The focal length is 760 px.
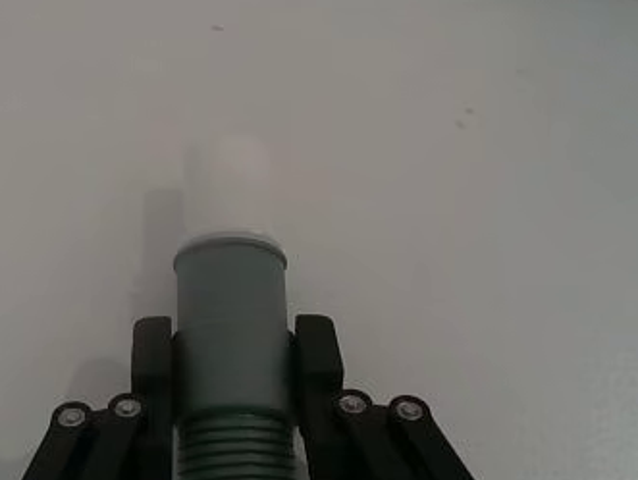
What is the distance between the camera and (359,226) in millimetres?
185

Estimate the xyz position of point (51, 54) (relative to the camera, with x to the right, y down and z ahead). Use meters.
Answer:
(-0.071, -0.049, 0.193)

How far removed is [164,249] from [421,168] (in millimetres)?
68

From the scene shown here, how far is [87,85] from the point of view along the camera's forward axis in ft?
0.63

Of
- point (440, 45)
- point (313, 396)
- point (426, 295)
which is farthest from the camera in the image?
point (440, 45)

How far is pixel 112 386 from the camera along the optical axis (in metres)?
0.16

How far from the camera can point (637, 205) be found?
8.05 inches

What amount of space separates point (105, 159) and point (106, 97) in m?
0.02

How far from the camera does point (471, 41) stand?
0.22 metres

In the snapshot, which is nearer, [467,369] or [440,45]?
[467,369]

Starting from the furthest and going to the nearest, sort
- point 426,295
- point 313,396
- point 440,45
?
point 440,45
point 426,295
point 313,396

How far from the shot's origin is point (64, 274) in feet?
0.54

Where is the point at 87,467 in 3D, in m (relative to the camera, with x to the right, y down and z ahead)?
(-0.039, 0.039, 0.124)

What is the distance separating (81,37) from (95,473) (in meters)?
0.12

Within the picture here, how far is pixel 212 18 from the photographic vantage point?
8.28 inches

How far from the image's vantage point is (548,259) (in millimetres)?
191

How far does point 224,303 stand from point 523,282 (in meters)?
0.07

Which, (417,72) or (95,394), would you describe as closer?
(95,394)

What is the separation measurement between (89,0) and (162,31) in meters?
0.02

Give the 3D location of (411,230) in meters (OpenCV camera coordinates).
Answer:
(0.022, -0.002, 0.188)

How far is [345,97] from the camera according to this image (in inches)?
8.07

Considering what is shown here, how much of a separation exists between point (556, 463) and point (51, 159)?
0.436 feet
